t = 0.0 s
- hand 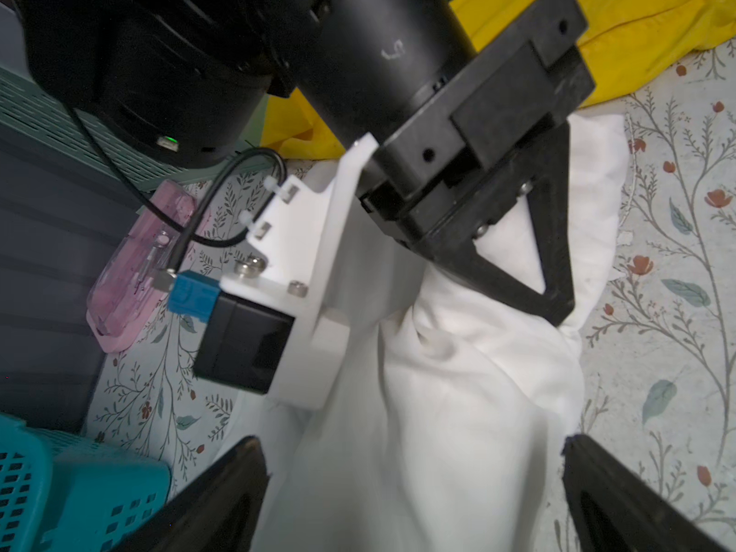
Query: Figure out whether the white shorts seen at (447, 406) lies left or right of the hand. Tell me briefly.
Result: Hmm, right.
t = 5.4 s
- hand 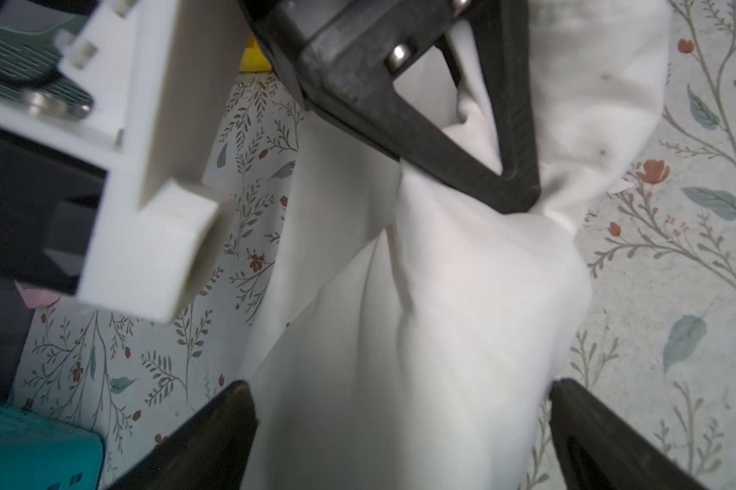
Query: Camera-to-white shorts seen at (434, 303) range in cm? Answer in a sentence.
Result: The depth is 7.6 centimeters.
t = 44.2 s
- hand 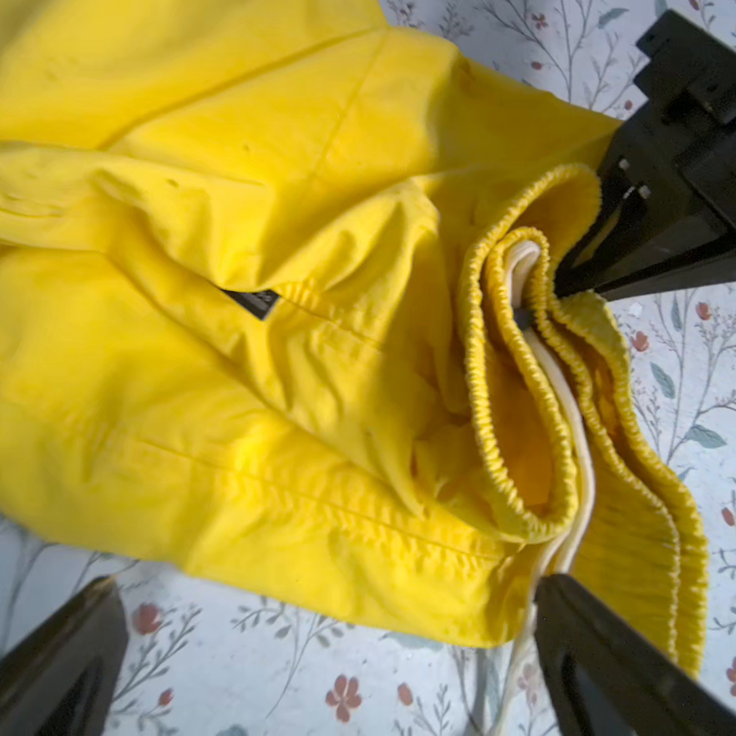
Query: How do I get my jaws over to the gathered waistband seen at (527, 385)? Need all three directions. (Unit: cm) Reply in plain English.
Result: About 7.9 centimeters to the right, 0.3 centimeters up and 8.2 centimeters forward.
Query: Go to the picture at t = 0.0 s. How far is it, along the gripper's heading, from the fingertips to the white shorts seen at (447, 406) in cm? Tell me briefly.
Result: 1.6 centimeters more.
